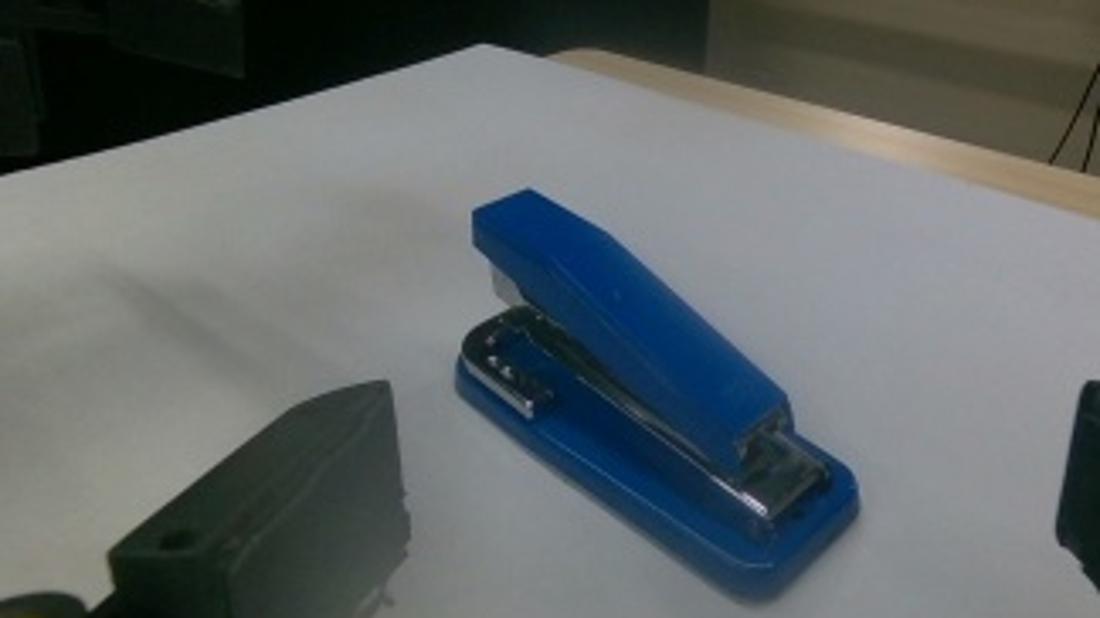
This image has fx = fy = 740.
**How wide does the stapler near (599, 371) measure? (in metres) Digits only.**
0.058

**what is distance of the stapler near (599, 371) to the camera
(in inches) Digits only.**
8.4

